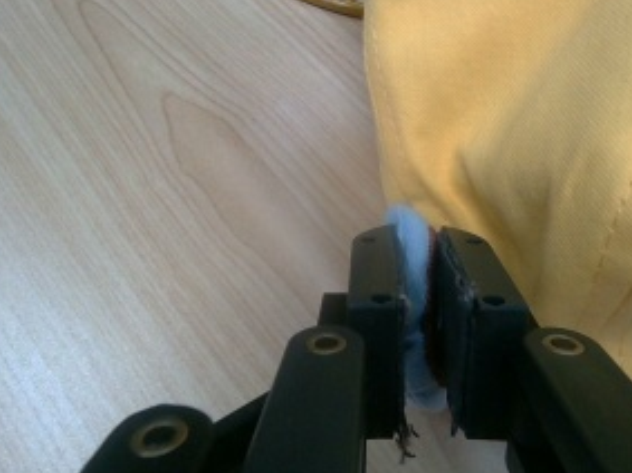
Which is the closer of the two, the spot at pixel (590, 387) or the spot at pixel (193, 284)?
The spot at pixel (590, 387)
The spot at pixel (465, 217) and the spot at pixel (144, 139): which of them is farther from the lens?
The spot at pixel (144, 139)
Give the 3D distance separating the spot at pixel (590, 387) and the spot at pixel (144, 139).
153 mm
